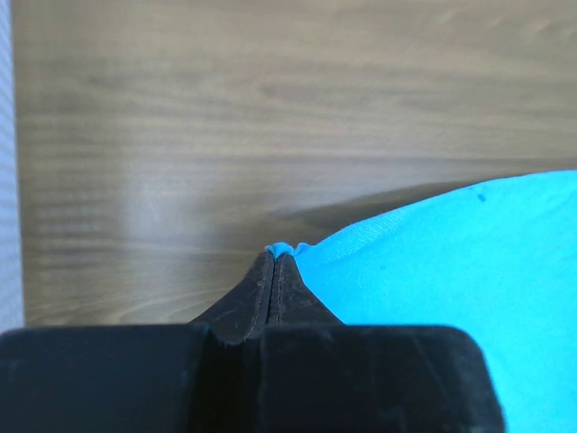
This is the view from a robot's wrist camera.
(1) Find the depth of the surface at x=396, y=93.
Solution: about 28.3 centimetres
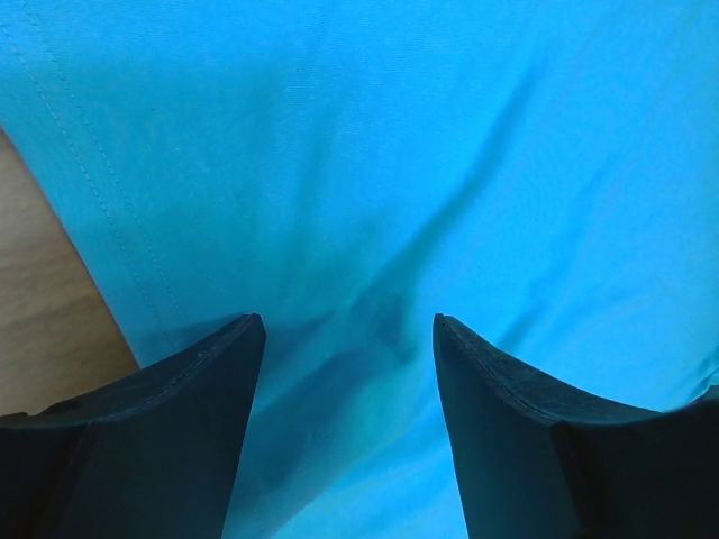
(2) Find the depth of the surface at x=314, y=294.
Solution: about 16.1 centimetres
